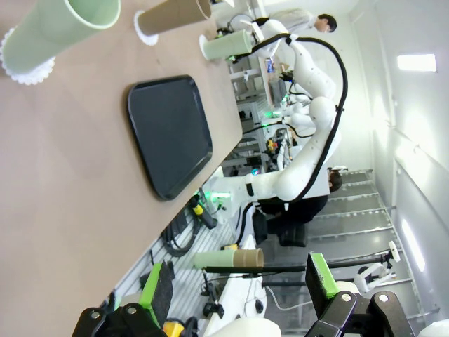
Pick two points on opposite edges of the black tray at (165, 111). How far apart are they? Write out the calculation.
True size ≈ 26.4 cm
Opposite edges: (157, 80), (185, 186)
Size in the image = √((185 - 157)² + (186 - 80)²) = 110 px
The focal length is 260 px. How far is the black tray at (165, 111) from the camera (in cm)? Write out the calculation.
Depth = focal length × true size / size in the image = 260 × 26.4 / 110 = 62.4 cm
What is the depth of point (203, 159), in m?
0.755
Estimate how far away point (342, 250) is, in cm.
346.6
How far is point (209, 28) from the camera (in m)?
0.931
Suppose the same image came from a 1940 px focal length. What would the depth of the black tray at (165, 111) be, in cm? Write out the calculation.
Depth = focal length × true size / size in the image = 1940 × 26.4 / 110 = 465.6 cm
